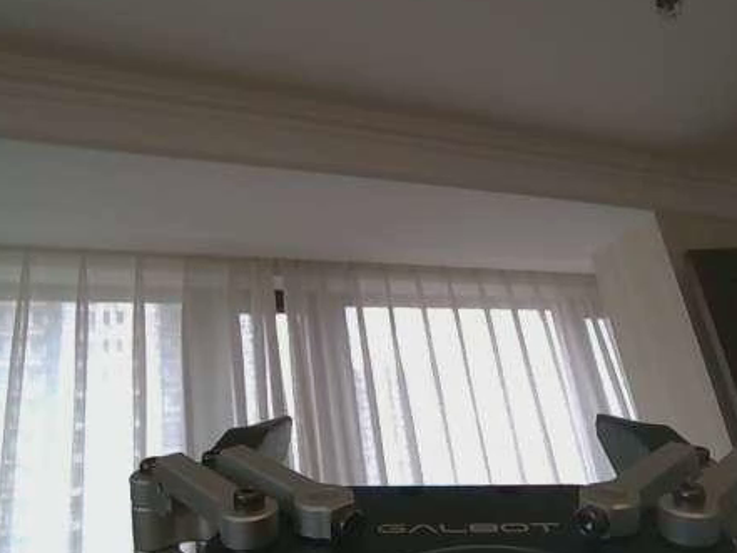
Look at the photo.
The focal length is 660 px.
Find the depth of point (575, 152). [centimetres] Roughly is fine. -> about 252 cm
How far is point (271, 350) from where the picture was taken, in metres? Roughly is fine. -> about 2.71 m
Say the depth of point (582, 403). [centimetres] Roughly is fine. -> about 320 cm
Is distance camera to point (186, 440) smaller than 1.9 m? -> no
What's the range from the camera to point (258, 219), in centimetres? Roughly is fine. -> about 235 cm
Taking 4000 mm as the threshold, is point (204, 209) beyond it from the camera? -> no
